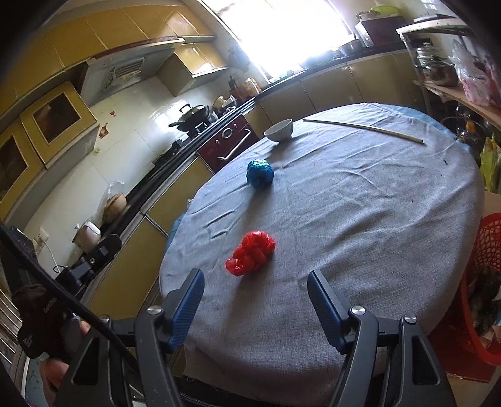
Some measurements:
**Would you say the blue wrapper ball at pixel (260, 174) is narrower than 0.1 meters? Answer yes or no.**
Yes

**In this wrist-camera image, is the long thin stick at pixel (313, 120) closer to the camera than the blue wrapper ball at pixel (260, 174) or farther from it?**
Farther

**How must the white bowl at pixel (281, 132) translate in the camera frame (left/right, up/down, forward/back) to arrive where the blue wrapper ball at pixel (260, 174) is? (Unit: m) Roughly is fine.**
Left 0.08 meters, down 0.19 meters, back 0.16 meters

